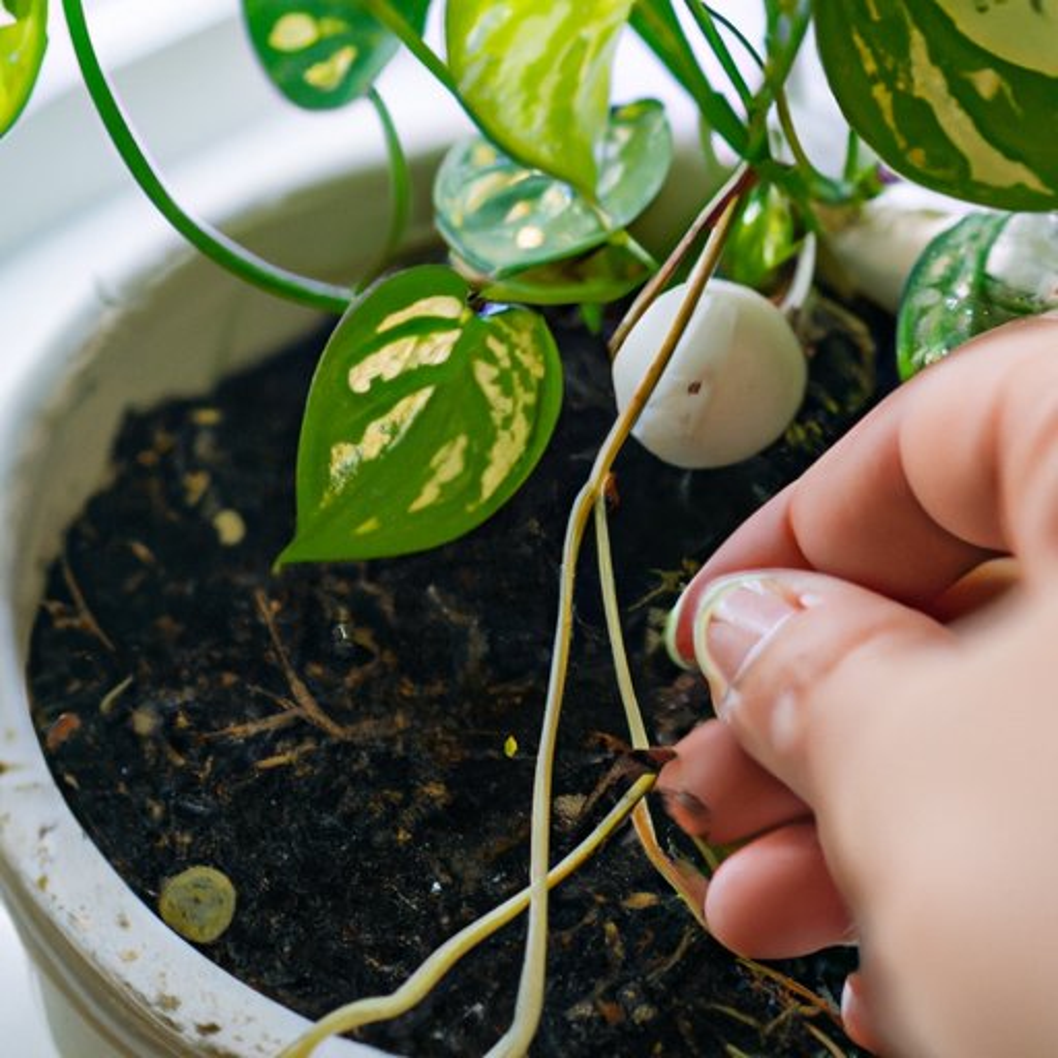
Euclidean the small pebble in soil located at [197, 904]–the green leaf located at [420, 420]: 7.2 centimetres.
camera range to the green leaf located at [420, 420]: 25.7 centimetres.
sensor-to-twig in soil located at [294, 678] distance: 29.7 centimetres.
